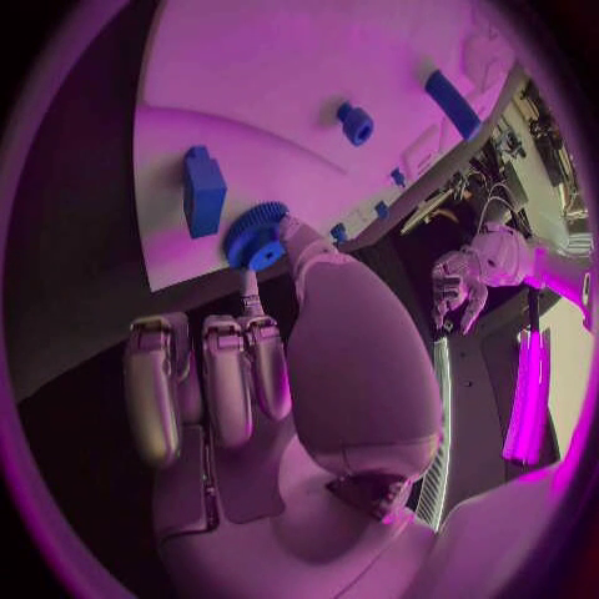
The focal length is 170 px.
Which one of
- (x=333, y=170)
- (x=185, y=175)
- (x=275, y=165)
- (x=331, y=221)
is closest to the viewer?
(x=185, y=175)

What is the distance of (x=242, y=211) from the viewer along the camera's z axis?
0.338 feet

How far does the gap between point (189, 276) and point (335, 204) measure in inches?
6.18

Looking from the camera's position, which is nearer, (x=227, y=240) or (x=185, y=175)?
(x=185, y=175)

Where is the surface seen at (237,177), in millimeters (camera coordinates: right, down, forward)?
(-30, -51, 77)

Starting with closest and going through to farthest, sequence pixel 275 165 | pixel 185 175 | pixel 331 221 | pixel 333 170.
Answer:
pixel 185 175
pixel 275 165
pixel 333 170
pixel 331 221

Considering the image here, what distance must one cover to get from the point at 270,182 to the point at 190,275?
89 mm

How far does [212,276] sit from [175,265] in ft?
0.212

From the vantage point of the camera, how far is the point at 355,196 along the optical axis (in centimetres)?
18.0

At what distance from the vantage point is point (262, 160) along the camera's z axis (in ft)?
0.247

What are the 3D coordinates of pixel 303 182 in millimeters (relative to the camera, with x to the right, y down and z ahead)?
(6, -68, 111)

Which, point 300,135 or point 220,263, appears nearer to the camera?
point 300,135

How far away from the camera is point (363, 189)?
0.572 ft

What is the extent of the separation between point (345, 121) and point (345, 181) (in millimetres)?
89

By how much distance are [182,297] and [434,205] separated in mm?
1731

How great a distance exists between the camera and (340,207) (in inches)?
7.32

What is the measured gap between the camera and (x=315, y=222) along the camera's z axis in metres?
0.185

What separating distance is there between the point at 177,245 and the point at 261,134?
2.86 inches

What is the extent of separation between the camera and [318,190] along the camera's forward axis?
0.131 metres

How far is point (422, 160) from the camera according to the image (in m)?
0.157

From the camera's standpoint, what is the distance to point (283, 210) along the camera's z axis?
0.122m

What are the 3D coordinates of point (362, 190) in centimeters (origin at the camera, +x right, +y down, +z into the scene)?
(8.1, -10.5, 17.6)
